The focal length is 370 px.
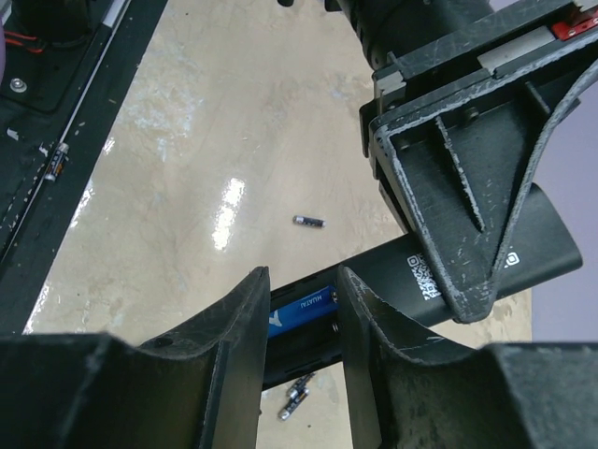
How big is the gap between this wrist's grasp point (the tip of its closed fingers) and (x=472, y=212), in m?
0.07

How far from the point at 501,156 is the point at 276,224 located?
0.34 m

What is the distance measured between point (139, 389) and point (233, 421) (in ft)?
0.13

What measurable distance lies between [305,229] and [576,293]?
0.47 metres

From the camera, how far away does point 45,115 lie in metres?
0.37

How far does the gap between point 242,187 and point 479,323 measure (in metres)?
0.42

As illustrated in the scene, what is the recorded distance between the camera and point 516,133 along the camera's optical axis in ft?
0.47

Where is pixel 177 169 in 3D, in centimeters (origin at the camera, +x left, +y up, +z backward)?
(14.8, 6.9, -42.2)

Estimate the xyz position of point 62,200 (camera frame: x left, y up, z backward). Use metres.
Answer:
(0.247, 0.030, -0.368)

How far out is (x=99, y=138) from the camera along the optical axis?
401mm

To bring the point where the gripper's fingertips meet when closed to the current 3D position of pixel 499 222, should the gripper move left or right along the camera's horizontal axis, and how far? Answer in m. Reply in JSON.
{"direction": "right", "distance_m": 0.076}

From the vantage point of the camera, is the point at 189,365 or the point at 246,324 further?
the point at 246,324

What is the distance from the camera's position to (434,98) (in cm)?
13.9

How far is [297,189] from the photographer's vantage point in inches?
19.11

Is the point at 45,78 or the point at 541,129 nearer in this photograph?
the point at 541,129

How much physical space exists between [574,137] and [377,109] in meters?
0.72

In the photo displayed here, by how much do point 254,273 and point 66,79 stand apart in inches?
15.09

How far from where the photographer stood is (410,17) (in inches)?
6.17

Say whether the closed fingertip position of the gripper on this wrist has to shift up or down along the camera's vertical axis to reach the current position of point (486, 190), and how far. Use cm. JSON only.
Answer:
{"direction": "up", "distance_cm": 3.3}

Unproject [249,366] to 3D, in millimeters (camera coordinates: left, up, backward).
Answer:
(15, -35, -94)

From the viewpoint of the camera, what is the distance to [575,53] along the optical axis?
0.14 meters

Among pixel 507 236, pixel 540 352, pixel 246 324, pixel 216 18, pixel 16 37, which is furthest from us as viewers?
pixel 216 18

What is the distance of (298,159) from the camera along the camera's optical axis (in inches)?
19.52

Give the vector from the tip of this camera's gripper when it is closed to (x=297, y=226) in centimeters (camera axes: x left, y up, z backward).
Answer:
(1.0, 2.2, -32.4)

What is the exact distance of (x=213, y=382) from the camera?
6.0 cm

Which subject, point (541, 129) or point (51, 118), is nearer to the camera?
point (541, 129)

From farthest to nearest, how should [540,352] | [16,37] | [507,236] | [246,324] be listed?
[16,37], [507,236], [246,324], [540,352]
